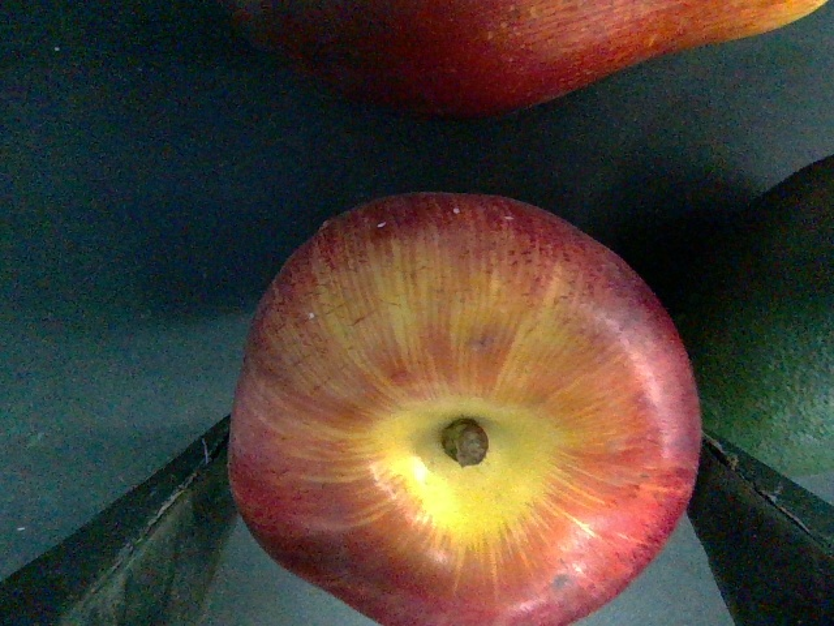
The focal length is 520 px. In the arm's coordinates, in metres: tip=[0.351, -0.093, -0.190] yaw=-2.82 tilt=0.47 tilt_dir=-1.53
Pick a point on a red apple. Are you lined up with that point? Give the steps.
Red apple: at (463, 416)
Going straight down, the gripper lands at: (458, 435)
Error right in the image ≈ -0.007 m
Error up in the image ≈ 0.012 m
Image right, in the arm's axes = (cos(yaw), sin(yaw)) = (cos(-2.82), sin(-2.82)) = (-0.949, -0.316)
Image up, in the arm's axes = (-sin(yaw), cos(yaw)) = (0.316, -0.949)
Move = error right * image right + error up * image up = -0.007 * (-0.949, -0.316) + 0.012 * (0.316, -0.949) = (0.010, -0.009) m
New position = tip + move = (0.351, -0.093) + (0.010, -0.009) = (0.361, -0.102) m
Length of the move = sqrt(0.010^2 + (-0.009)^2) = 0.013 m
Lined up (within 0.02 m)? 0.013 < 0.02, so yes
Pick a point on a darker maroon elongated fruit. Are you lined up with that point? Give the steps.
Darker maroon elongated fruit: at (494, 44)
Going straight down, the gripper lands at: (458, 435)
Error right in the image ≈ -0.003 m
Error up in the image ≈ 0.061 m
Image right, in the arm's axes = (cos(yaw), sin(yaw)) = (cos(-2.82), sin(-2.82)) = (-0.949, -0.316)
Image up, in the arm's axes = (-sin(yaw), cos(yaw)) = (0.316, -0.949)
Move = error right * image right + error up * image up = -0.003 * (-0.949, -0.316) + 0.061 * (0.316, -0.949) = (0.022, -0.057) m
New position = tip + move = (0.351, -0.093) + (0.022, -0.057) = (0.373, -0.150) m
Length of the move = sqrt(0.022^2 + (-0.057)^2) = 0.061 m
Lined up (within 0.02 m)? 0.061 >= 0.02, so no
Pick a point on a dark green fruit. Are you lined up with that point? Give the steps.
Dark green fruit: at (783, 338)
Going straight down, the gripper lands at: (458, 435)
Error right in the image ≈ 0.046 m
Error up in the image ≈ 0.022 m
Image right, in the arm's axes = (cos(yaw), sin(yaw)) = (cos(-2.82), sin(-2.82)) = (-0.949, -0.316)
Image up, in the arm's axes = (-sin(yaw), cos(yaw)) = (0.316, -0.949)
Move = error right * image right + error up * image up = 0.046 * (-0.949, -0.316) + 0.022 * (0.316, -0.949) = (-0.037, -0.035) m
New position = tip + move = (0.351, -0.093) + (-0.037, -0.035) = (0.314, -0.128) m
Length of the move = sqrt((-0.037)^2 + (-0.035)^2) = 0.051 m
Lined up (within 0.02 m)? 0.051 >= 0.02, so no
